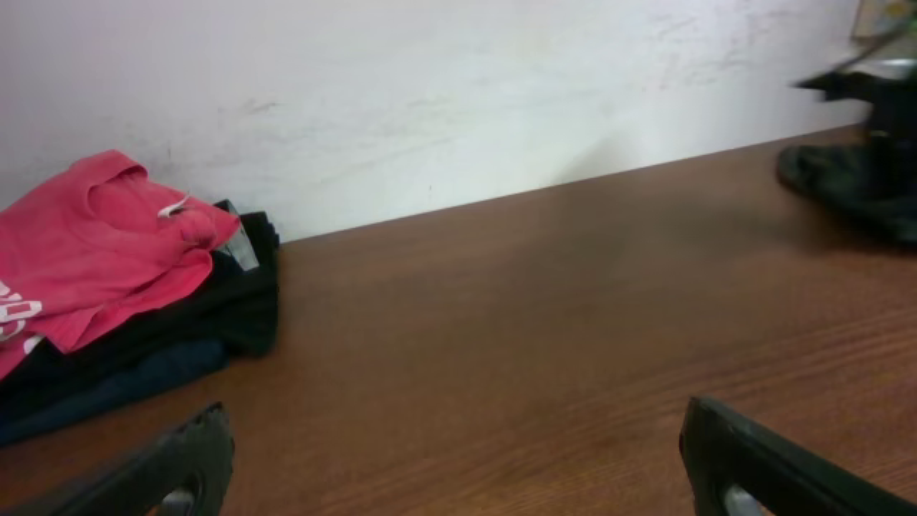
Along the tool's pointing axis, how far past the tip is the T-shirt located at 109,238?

0.278 m

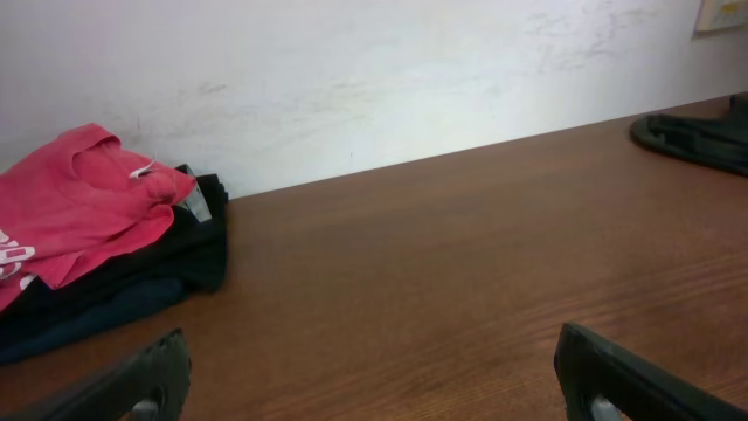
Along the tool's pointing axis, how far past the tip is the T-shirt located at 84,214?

0.254 m

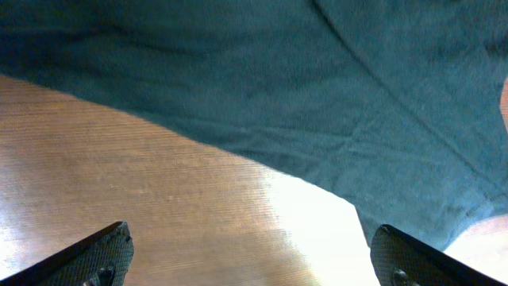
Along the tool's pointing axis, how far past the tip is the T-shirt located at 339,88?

0.105 m

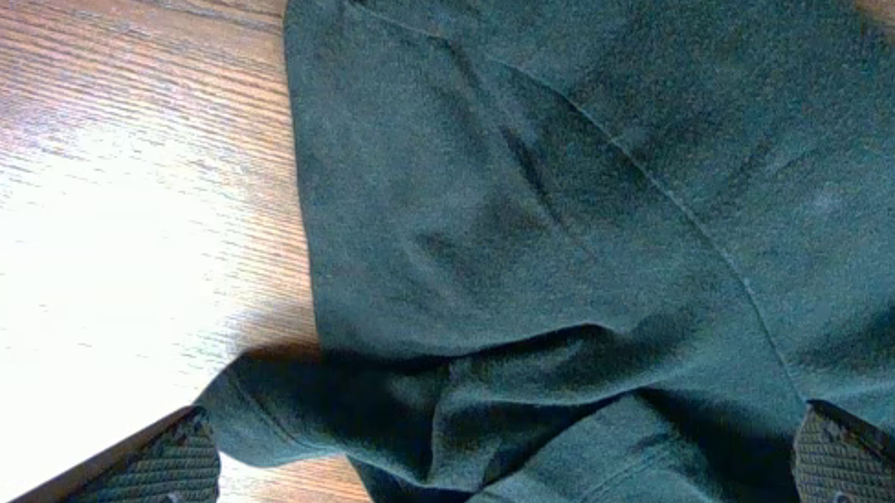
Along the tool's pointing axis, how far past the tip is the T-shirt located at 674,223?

0.088 m

